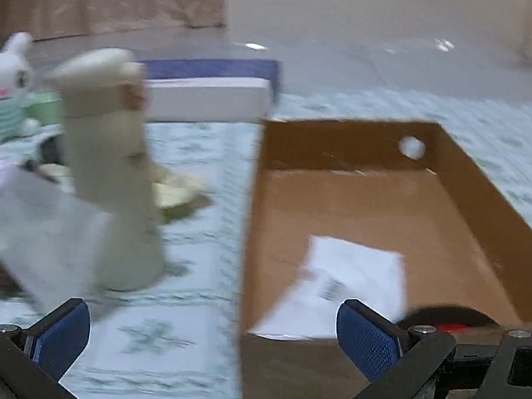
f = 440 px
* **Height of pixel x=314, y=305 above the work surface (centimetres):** 3
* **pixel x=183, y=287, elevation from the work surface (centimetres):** 0
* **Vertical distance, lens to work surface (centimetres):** 23
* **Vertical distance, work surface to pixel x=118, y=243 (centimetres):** 4
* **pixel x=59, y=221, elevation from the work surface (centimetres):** 6
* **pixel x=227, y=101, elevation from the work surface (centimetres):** 3
